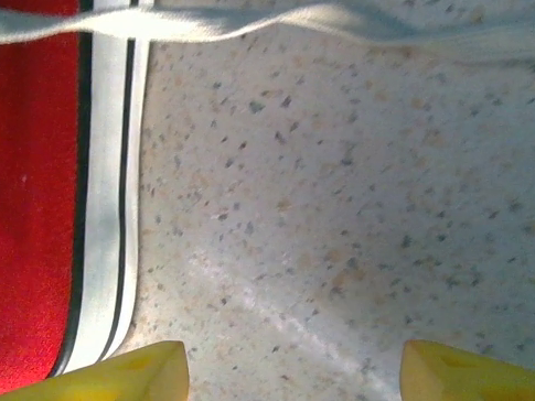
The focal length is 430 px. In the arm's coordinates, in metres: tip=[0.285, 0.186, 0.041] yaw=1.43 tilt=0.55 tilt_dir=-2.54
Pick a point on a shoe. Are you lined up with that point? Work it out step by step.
Shoe: pixel (36, 126)
Going straight down, the gripper lands at: (336, 316)
Error right in the picture ≈ -0.080 m
Error up in the picture ≈ 0.055 m
Picture right, in the arm's axes = (cos(yaw), sin(yaw)) = (cos(1.43), sin(1.43)) = (0.140, 0.990)
Picture up, in the arm's axes = (-sin(yaw), cos(yaw)) = (-0.990, 0.140)
Move = error right × picture right + error up × picture up = -0.080 × (0.140, 0.990) + 0.055 × (-0.990, 0.140) = (-0.066, -0.072) m
New position = tip + move = (0.285, 0.186) + (-0.066, -0.072) = (0.219, 0.114) m
Distance to move = √((-0.066)² + (-0.072)²) = 0.098 m
Lined up (within 0.02 m)? 0.098 ≥ 0.02, so no
